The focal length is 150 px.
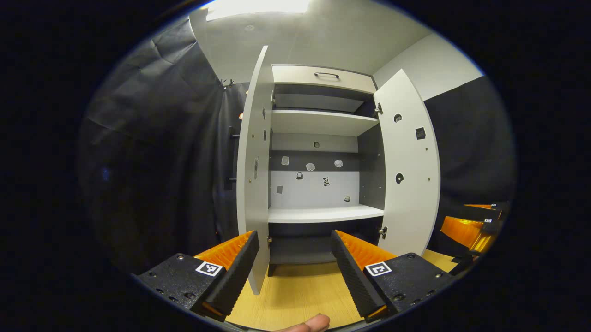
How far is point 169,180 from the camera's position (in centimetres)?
46.0

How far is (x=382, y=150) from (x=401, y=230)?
14.80 inches

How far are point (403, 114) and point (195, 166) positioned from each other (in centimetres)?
98.3

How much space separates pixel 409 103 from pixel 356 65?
1846 mm

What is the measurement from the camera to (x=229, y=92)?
926 millimetres

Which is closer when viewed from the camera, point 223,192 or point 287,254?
point 287,254

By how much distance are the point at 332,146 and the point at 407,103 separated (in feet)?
1.625

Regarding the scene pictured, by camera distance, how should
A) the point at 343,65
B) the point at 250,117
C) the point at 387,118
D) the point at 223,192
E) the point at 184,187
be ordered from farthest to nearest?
the point at 343,65
the point at 223,192
the point at 184,187
the point at 387,118
the point at 250,117

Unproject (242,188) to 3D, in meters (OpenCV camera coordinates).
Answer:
(-0.092, 0.041, 0.243)

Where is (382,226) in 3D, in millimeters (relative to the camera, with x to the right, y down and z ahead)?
(365, 280, 499)

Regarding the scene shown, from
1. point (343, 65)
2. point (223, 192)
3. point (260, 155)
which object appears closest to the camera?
point (260, 155)

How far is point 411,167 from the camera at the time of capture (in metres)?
0.359

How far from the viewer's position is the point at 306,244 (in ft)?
2.223

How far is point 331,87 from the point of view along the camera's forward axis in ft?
1.747

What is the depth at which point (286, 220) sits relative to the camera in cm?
47.2

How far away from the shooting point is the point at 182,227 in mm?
507

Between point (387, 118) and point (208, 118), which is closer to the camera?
point (387, 118)

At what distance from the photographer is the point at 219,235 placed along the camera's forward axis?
2.780 feet

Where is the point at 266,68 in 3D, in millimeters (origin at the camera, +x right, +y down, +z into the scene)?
(-84, -329, 333)

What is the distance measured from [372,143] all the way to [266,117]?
1.652ft

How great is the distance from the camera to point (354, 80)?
532 mm

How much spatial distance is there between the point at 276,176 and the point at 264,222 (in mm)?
390

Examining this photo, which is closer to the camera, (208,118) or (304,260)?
(304,260)
